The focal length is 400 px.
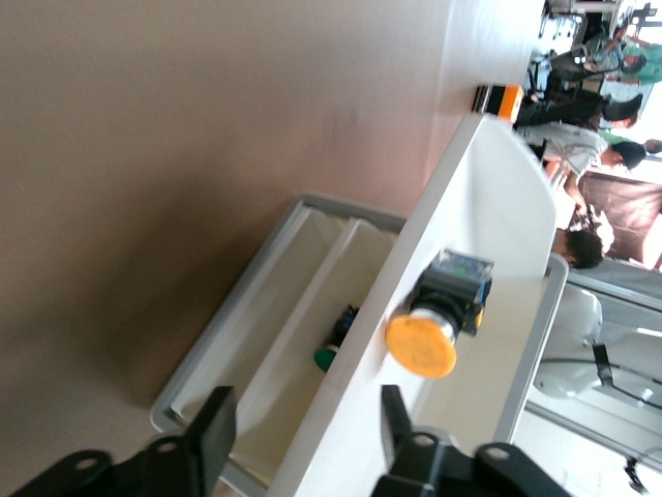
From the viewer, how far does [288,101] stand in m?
0.415

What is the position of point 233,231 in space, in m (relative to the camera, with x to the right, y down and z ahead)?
(-0.102, -0.022, 0.406)

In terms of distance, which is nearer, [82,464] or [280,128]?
[82,464]

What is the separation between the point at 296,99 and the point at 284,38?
60 millimetres

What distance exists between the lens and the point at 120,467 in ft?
0.363

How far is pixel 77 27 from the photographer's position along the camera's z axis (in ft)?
0.789

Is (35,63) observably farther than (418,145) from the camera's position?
No

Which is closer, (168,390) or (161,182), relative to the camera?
(161,182)

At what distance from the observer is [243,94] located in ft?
1.192

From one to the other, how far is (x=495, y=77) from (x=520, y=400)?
1.011 m

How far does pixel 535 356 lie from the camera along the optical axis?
1.036 ft

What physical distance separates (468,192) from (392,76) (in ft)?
1.233

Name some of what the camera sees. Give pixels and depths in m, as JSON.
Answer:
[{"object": "button", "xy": [441, 317], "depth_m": 0.217}]

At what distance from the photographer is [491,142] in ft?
0.821

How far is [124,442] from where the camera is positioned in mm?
368

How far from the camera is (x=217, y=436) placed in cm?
13.4

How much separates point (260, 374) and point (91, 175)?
0.688 ft

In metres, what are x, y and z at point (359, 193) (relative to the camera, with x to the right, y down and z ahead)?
(0.038, -0.090, 0.608)
